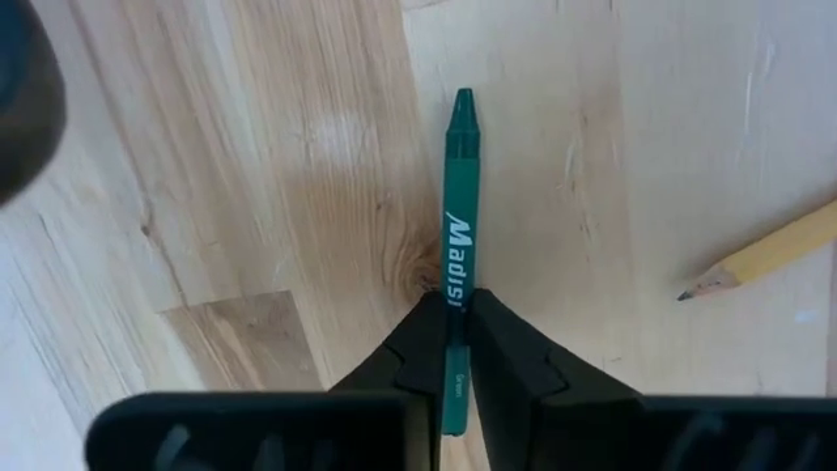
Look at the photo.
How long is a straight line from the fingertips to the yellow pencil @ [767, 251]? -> approximately 6.8cm
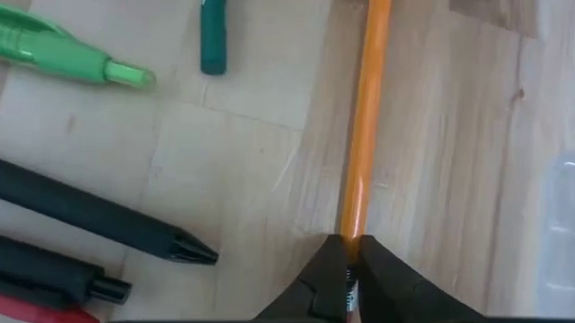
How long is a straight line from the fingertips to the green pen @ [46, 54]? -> approximately 10.1cm
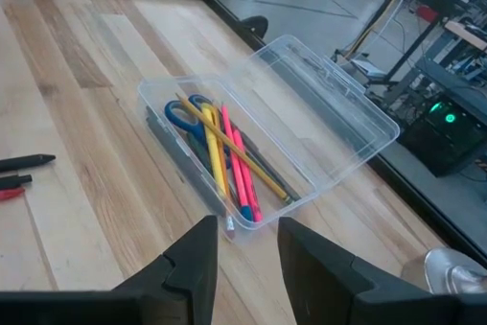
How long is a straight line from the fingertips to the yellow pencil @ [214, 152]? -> approximately 23.9cm
